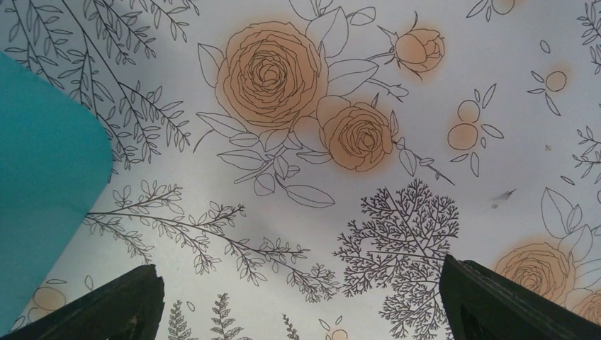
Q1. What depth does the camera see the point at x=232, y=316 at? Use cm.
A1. 13.3

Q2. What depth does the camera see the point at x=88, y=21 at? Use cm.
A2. 10.7

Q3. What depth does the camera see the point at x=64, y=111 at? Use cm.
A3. 11.0

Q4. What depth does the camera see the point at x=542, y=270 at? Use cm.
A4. 13.7

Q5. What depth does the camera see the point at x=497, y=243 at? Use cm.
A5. 13.3

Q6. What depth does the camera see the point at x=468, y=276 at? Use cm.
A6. 8.6

